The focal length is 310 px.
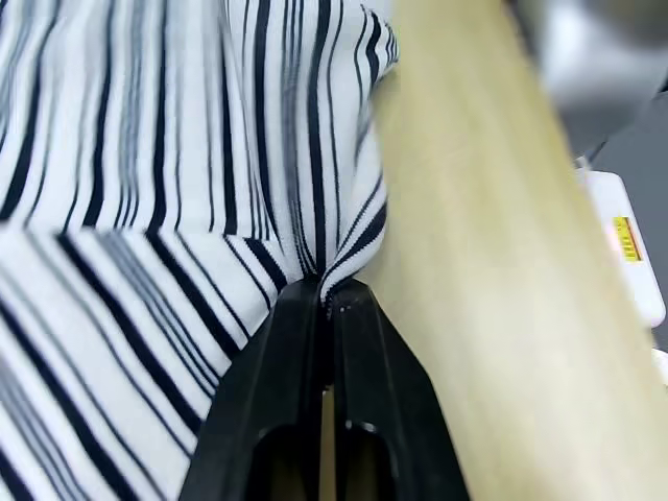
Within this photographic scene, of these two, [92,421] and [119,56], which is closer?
[92,421]

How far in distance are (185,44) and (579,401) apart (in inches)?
6.84

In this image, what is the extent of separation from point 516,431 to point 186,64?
15.7 cm

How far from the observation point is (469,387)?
0.099 m

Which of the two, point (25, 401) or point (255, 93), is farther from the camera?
point (255, 93)

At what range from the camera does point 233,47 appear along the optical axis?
0.106 meters

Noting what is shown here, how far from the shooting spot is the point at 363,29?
11.7cm

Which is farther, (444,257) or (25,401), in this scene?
(444,257)

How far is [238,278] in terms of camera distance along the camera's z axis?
0.088m

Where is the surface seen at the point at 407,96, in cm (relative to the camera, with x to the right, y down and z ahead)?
(3.1, -7.4, 13.6)

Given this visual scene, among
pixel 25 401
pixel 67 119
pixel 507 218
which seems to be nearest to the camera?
pixel 25 401

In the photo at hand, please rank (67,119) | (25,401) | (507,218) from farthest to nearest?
(507,218) → (67,119) → (25,401)

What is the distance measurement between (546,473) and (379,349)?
7.5 cm

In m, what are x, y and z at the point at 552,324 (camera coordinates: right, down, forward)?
(0.074, 0.019, 0.109)

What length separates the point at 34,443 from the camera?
68 millimetres

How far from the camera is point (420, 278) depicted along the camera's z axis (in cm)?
10.9

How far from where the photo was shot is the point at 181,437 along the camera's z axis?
7.2 cm

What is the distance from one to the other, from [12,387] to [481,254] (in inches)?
5.41

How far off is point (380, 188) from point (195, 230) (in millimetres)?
57

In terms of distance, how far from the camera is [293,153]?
9.9 cm

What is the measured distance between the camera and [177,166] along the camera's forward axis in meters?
0.095

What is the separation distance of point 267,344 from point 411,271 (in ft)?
0.209

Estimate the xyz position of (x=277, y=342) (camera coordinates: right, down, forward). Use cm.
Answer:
(-1.2, 1.5, 6.2)
